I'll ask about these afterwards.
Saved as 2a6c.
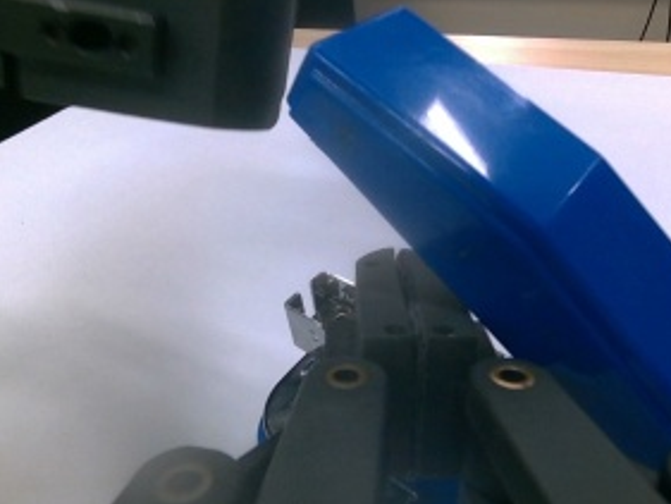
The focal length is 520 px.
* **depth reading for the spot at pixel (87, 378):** 177 mm
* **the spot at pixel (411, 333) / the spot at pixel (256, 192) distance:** 185 mm
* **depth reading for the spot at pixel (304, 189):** 241 mm
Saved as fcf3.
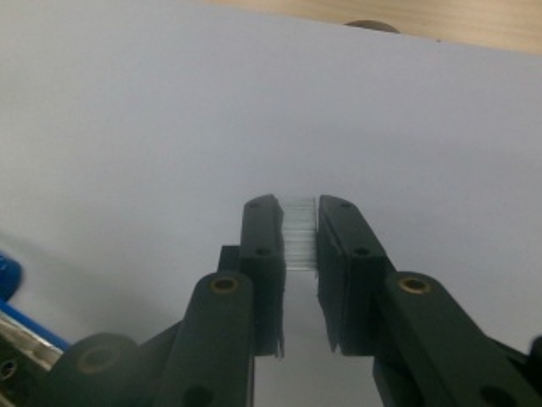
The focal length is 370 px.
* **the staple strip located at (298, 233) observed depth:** 97 mm
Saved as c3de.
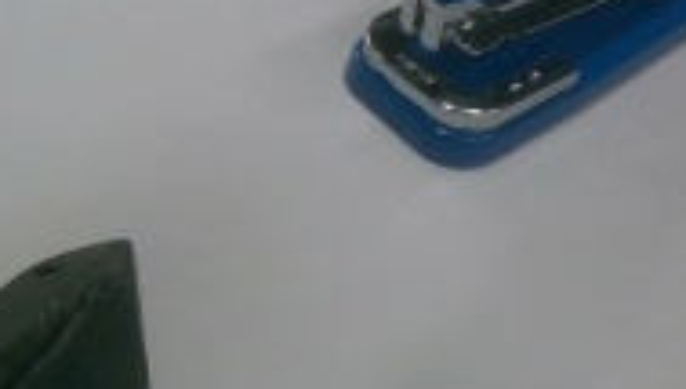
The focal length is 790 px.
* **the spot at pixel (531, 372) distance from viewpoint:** 176 mm
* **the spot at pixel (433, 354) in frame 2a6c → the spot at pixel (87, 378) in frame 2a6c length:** 145 mm
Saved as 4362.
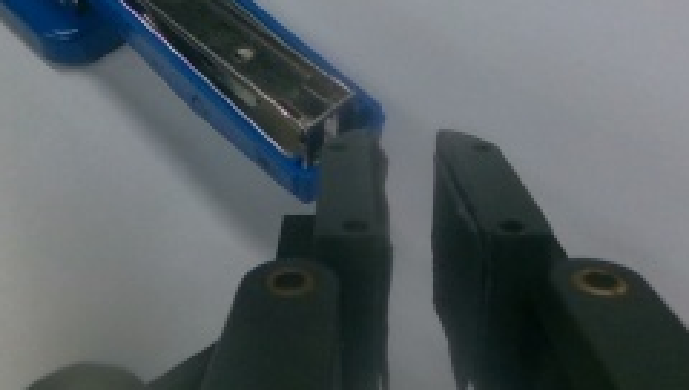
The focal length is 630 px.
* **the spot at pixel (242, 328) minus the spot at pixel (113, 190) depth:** -89 mm
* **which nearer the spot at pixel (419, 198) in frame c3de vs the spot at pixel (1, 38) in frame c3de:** The spot at pixel (419, 198) in frame c3de
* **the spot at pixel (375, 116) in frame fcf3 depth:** 186 mm
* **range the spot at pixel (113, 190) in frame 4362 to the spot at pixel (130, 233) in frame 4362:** 13 mm
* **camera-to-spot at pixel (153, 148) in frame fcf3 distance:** 188 mm
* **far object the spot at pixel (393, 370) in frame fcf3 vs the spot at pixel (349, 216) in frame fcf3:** The spot at pixel (349, 216) in frame fcf3
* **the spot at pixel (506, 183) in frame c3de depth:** 217 mm
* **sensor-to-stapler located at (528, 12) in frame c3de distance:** 229 mm
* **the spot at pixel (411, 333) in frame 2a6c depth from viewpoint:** 75 mm
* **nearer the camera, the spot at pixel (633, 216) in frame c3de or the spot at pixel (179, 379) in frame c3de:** The spot at pixel (179, 379) in frame c3de
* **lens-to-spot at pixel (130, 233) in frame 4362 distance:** 149 mm
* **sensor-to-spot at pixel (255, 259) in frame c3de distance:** 196 mm
